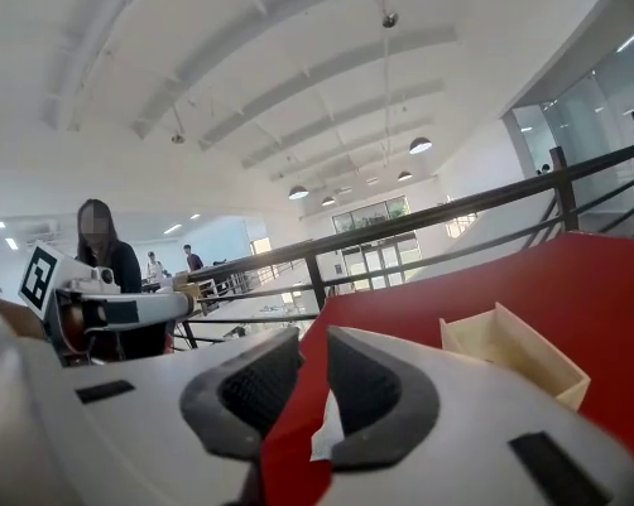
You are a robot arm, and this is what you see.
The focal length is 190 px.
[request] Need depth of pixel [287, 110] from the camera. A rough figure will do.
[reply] Roughly 349 cm.
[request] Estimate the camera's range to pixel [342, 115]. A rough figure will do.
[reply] Around 408 cm.
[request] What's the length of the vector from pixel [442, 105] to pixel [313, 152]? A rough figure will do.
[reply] Straight line: 401 cm.
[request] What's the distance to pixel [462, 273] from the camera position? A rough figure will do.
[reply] About 68 cm from the camera.
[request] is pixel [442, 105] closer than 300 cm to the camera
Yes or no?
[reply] no
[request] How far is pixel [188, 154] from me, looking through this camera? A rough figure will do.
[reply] About 352 cm from the camera.
